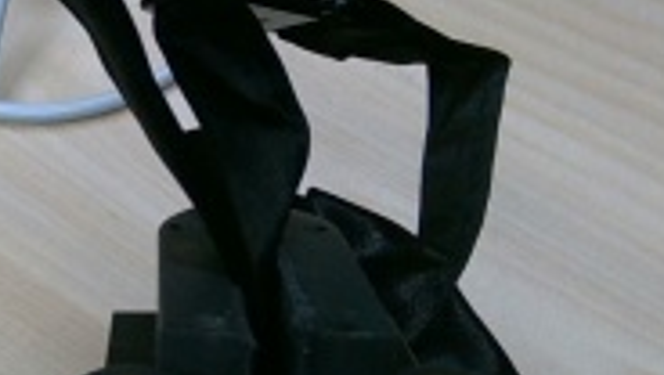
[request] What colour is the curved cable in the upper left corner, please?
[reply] White or light grey
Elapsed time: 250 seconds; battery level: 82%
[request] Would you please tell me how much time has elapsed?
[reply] 250 seconds
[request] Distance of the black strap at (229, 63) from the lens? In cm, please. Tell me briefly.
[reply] Estimated at 9.1 centimeters.
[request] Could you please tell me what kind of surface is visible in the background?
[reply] A light wood-grain surface
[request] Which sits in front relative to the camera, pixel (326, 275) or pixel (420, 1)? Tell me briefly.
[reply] The closer one is pixel (326, 275).
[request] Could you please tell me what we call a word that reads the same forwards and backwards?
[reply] A palindrome
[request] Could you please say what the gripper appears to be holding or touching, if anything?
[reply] A black, ribbon-like strip
